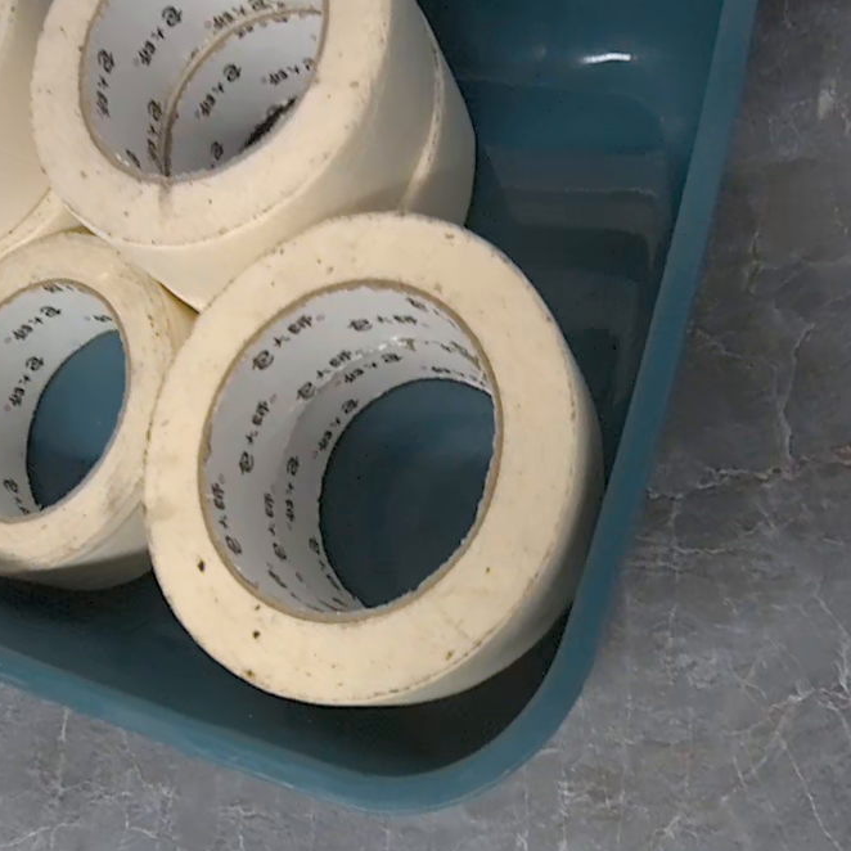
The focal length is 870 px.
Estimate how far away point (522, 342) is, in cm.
20.2
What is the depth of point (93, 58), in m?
0.262
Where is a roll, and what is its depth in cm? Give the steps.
Position in the image: (383, 301)
Edges: (373, 215), (373, 705)
Size in the image = 705 - 215 = 490 px
Real size ~ 11.3 cm
Depth = focal length * real size / size in the image = 870 * 11.3 / 490 = 20.1 cm
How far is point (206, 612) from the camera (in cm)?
21.4
